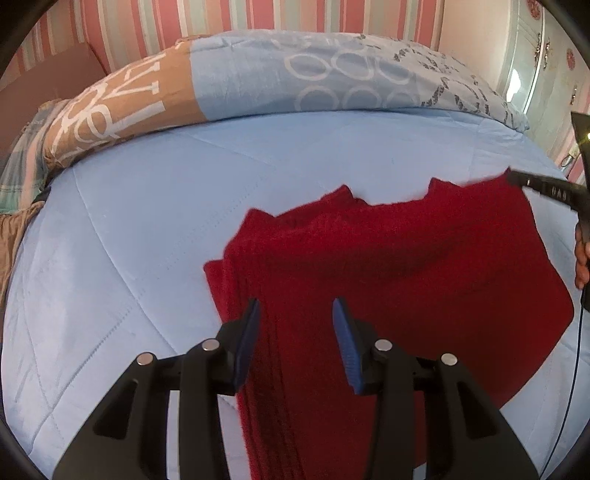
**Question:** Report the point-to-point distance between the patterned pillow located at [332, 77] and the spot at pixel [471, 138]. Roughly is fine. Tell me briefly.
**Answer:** Somewhere around 14 in.

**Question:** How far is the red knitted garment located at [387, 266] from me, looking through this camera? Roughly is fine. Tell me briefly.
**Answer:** 7 in, roughly.

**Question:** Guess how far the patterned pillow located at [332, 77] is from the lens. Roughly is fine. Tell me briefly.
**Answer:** Close to 14 in.

